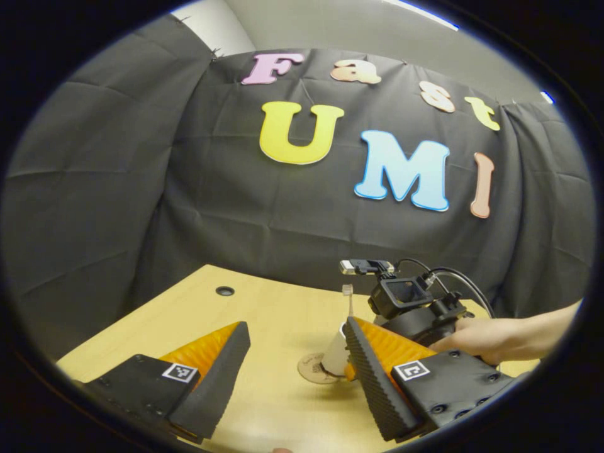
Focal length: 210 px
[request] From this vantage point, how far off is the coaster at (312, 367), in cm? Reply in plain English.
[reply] Along the camera's viewing axis, the coaster at (312, 367) is 30.7 cm out.
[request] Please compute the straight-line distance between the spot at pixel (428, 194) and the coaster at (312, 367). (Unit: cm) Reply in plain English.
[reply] distance from the spot at pixel (428, 194) to the coaster at (312, 367) is roughly 86.7 cm
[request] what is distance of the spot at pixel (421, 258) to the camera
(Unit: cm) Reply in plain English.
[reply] The camera sees the spot at pixel (421, 258) at a depth of 79.1 cm.
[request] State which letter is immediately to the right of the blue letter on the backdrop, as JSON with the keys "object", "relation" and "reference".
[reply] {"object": "letter I", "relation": "next to", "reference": "blue letter M"}
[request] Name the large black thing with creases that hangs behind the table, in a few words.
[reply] a black cloth backdrop
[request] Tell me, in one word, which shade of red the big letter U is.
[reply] Yellow
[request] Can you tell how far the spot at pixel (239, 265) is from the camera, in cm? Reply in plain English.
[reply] Measured from the camera, the spot at pixel (239, 265) is 85.5 cm away.
